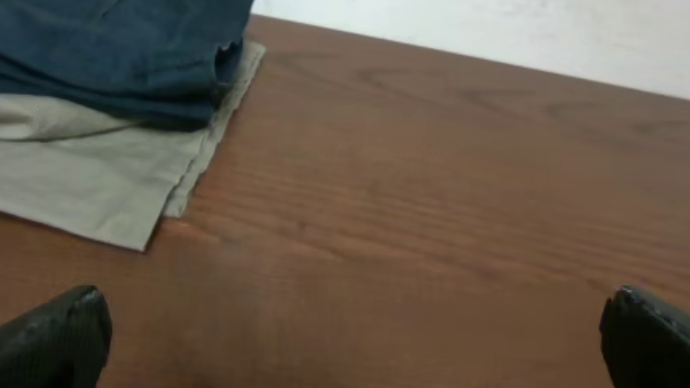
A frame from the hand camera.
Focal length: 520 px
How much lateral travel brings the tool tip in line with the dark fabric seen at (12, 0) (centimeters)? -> 22.1 cm left
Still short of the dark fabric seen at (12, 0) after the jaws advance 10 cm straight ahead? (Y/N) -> Y
